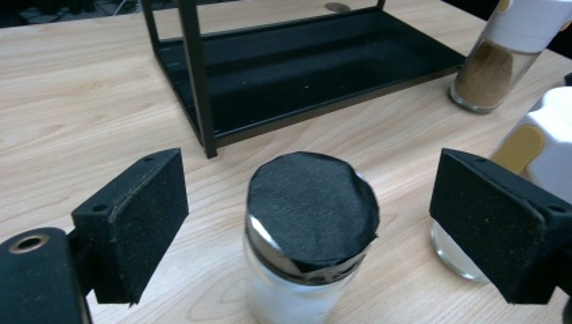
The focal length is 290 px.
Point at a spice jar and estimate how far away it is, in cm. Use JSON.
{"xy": [497, 64], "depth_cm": 30.5}
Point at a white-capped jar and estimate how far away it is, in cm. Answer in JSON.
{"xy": [540, 145], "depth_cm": 12.7}
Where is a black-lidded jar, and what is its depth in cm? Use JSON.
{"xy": [310, 236], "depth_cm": 10.9}
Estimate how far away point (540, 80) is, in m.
0.429
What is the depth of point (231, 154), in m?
0.276
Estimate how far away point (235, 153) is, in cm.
27.8
